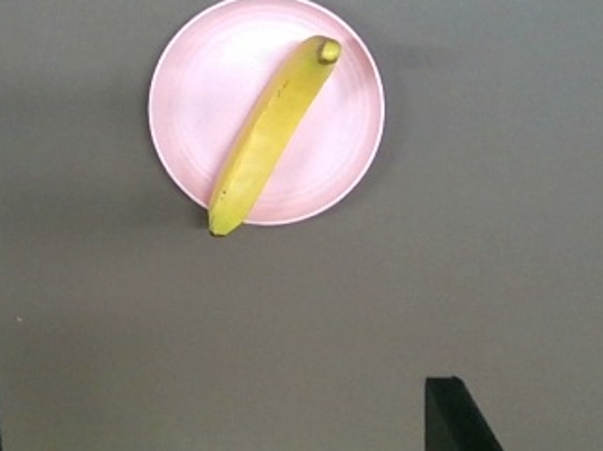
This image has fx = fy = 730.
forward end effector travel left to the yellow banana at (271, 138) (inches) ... 16.5
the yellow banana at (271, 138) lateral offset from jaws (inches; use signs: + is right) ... 0.9
